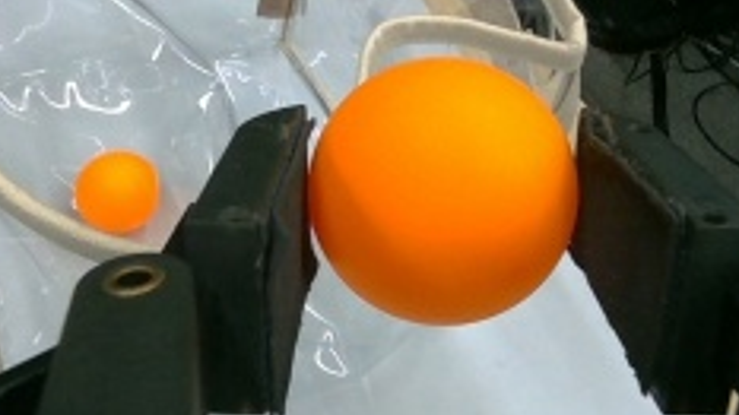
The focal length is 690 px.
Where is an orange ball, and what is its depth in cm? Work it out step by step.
Position in the image: (118, 188)
Opposite edges: (83, 168), (152, 214)
Size in pixels = √((152 − 83)² + (214 − 168)²) = 83 px
Actual size ≈ 3.9 cm
Depth = focal length × actual size / size in pixels = 690 × 3.9 / 83 = 32.4 cm
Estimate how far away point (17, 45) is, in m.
0.390
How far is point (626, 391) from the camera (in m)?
0.375
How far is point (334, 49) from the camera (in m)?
0.474
